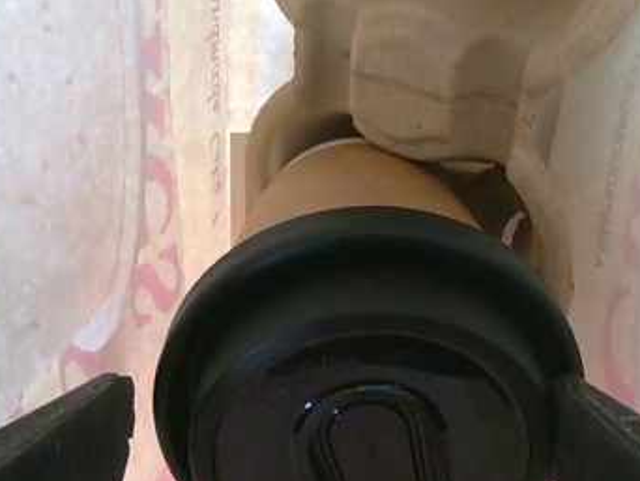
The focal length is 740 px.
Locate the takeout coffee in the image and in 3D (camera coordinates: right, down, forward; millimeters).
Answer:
(365, 407), at (8, 30, 130)

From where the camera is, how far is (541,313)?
0.134 m

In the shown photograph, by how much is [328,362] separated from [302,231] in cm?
2.4

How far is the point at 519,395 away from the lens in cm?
12.6

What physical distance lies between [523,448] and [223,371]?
0.057 meters

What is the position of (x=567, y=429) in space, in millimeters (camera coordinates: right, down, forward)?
(45, 34, 127)

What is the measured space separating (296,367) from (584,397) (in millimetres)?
51

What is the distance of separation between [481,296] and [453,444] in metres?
0.028

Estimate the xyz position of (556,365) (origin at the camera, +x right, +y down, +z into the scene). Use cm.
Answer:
(4.5, 2.4, 13.6)

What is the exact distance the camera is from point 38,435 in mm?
110

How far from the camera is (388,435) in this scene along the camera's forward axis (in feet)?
0.437

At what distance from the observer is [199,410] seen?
130 millimetres

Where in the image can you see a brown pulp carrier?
[450, 51]

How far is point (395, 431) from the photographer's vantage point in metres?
0.132

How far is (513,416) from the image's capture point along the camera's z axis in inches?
5.06

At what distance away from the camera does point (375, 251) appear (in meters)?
0.133
